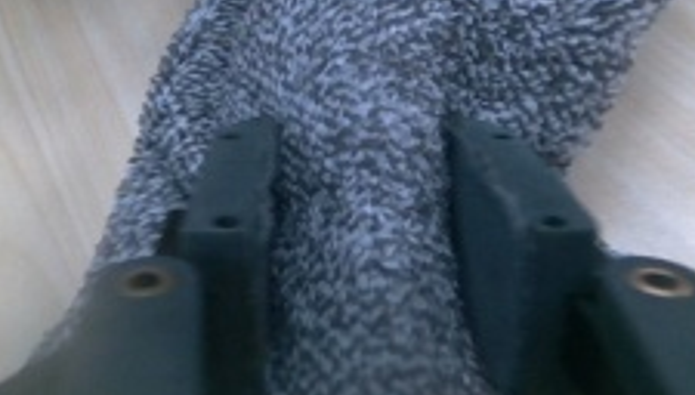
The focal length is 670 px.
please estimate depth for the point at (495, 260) Somewhere near 7.8 centimeters.
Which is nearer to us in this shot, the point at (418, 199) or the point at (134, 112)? The point at (418, 199) is the nearer one.
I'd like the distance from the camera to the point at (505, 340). Estimated at 7.8 centimeters.
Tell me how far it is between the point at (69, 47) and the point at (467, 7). About 13.2 centimeters.
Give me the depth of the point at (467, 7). Around 9.9 centimeters.
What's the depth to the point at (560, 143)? 10.0 centimeters or so.
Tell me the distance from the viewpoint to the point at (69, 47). It's about 18.6 centimeters away.
